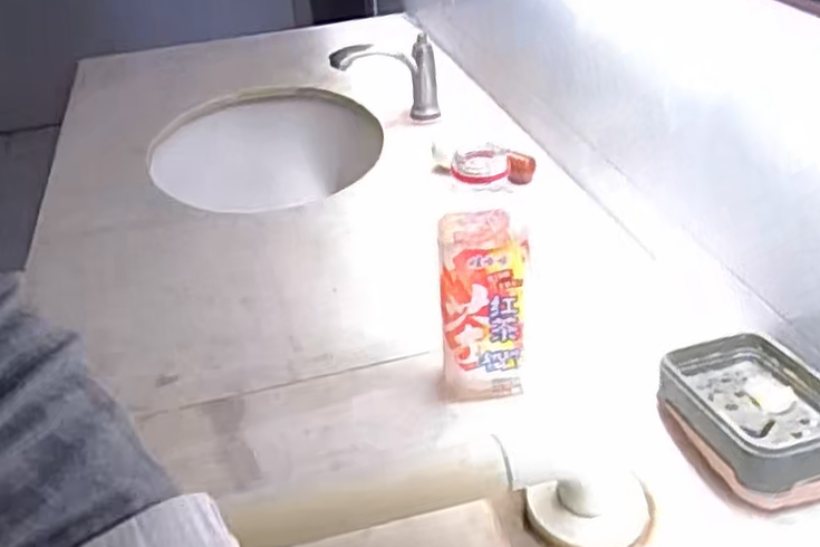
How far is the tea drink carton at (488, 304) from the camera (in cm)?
62.2
